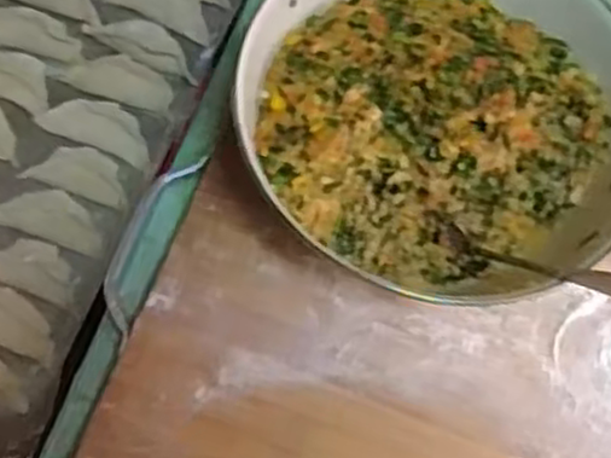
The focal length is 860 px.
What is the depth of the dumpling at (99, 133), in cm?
53.2
